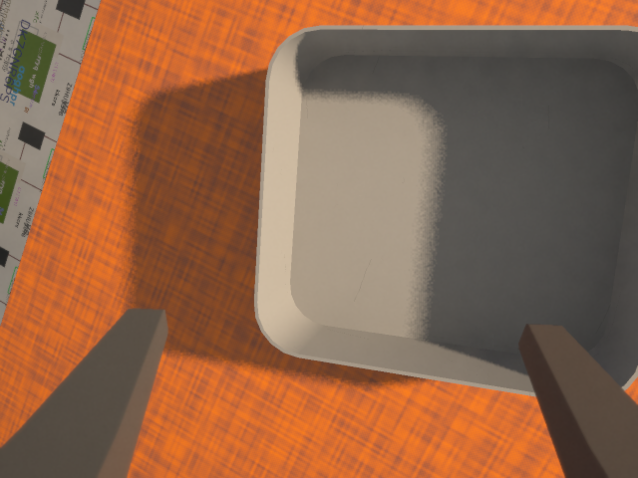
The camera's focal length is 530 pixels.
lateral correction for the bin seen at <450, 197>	right
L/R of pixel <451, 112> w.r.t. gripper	right
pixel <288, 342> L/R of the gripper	left
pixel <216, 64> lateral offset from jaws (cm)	7.7 left
